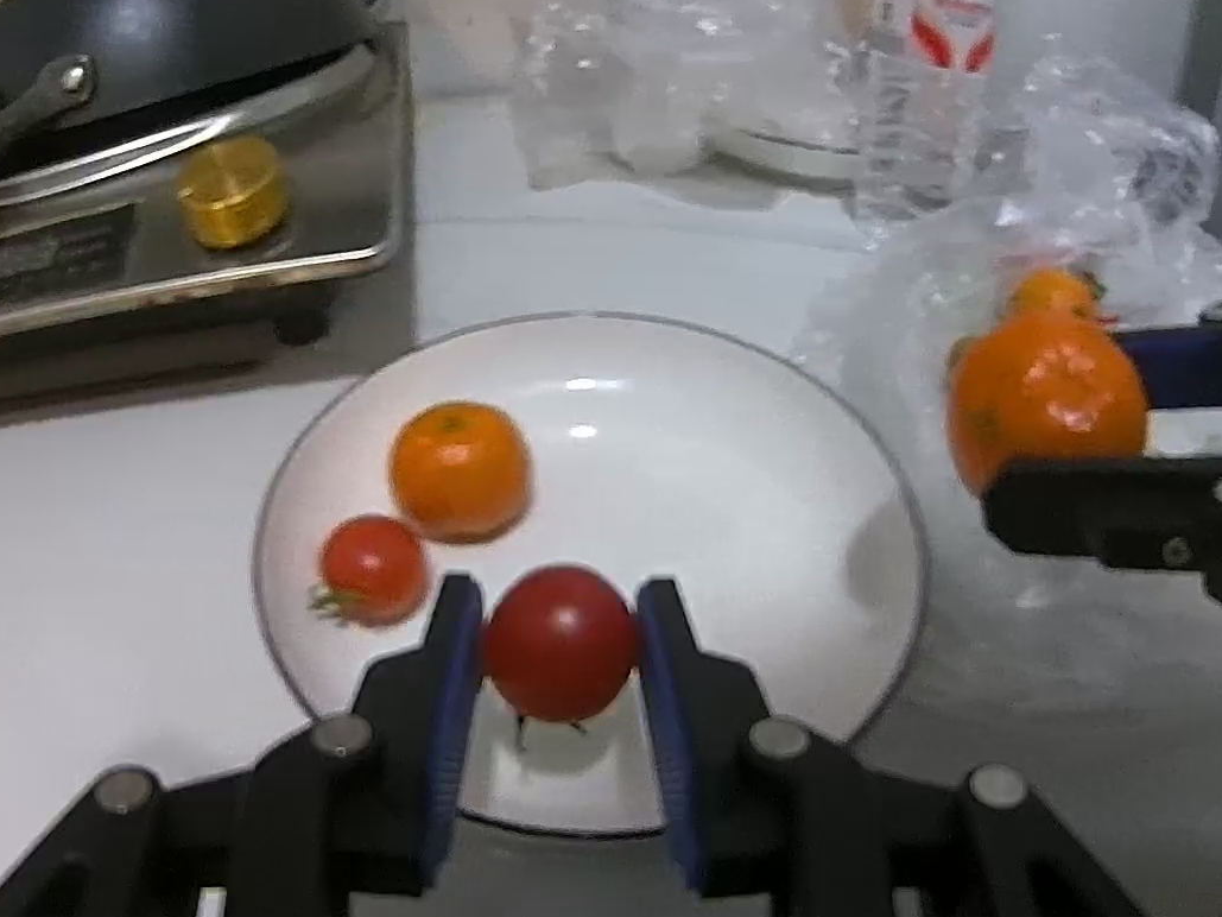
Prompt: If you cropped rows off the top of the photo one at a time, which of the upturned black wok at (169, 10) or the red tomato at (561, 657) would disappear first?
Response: the upturned black wok

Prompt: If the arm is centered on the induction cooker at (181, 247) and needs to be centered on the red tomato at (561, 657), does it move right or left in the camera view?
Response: right

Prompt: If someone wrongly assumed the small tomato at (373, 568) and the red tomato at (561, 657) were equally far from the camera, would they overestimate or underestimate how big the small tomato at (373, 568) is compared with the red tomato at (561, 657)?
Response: underestimate

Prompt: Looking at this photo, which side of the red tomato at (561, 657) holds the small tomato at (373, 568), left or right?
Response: left

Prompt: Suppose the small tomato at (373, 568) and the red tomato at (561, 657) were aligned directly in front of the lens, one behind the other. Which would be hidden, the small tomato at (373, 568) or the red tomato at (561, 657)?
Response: the small tomato

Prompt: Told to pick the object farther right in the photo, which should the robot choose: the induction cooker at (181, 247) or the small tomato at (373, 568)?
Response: the small tomato

